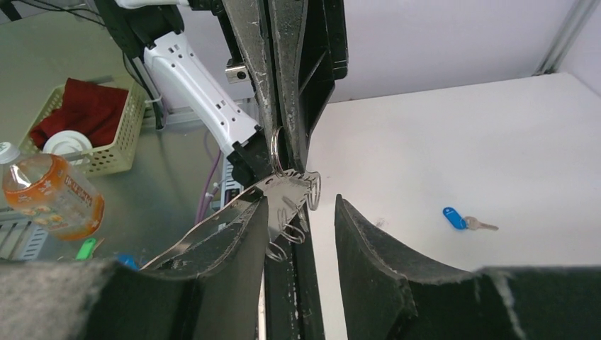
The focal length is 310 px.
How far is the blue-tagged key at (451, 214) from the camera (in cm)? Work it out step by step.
Real size ≈ 4.5 cm
Endpoints: (445, 207), (463, 228)
Size in the image = sqrt((463 - 445)^2 + (228 - 207)^2) = 28 px
Distance from the camera = focal length * real size / size in the image = 310 * 4.5 / 28 = 49.8 cm
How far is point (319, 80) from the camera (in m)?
0.18
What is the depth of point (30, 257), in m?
0.55
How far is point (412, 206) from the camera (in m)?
0.56
